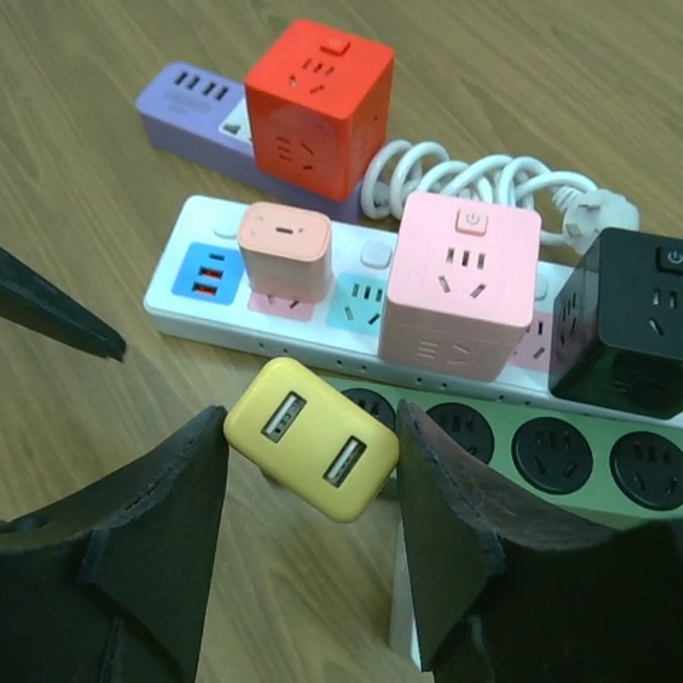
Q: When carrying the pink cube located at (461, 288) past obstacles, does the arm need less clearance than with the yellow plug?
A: no
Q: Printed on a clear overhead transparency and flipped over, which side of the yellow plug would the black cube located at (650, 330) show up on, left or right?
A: left
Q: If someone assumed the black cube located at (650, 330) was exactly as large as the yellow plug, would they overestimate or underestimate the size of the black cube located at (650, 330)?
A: underestimate
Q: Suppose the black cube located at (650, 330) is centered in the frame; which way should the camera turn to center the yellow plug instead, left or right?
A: left
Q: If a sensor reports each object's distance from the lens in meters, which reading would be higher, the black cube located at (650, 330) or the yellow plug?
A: the black cube
